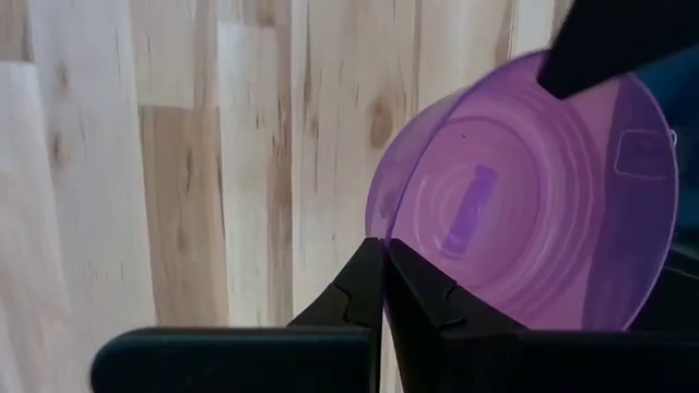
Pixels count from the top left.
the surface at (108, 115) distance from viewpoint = 0.20 meters.
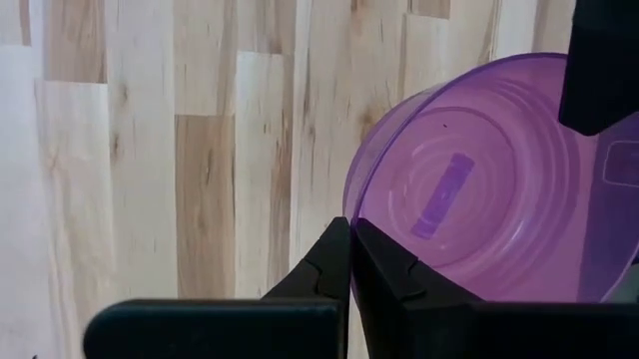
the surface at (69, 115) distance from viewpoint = 0.23 meters.
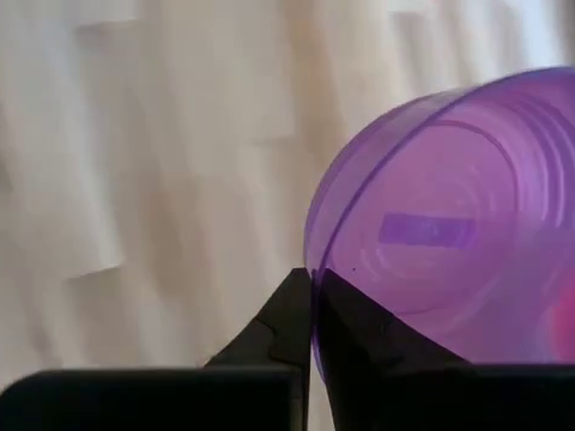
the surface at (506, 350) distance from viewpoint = 0.14 meters.
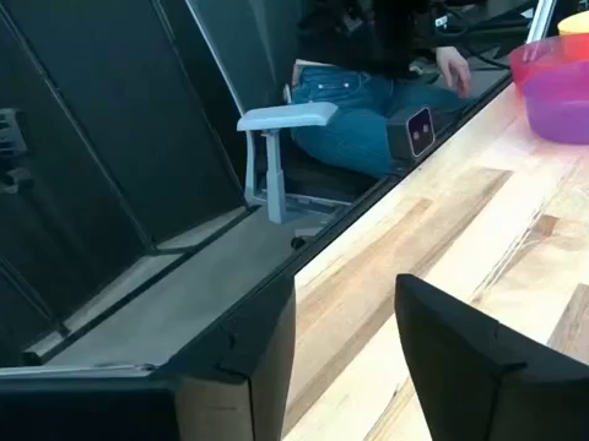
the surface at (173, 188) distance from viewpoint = 1.88 meters.
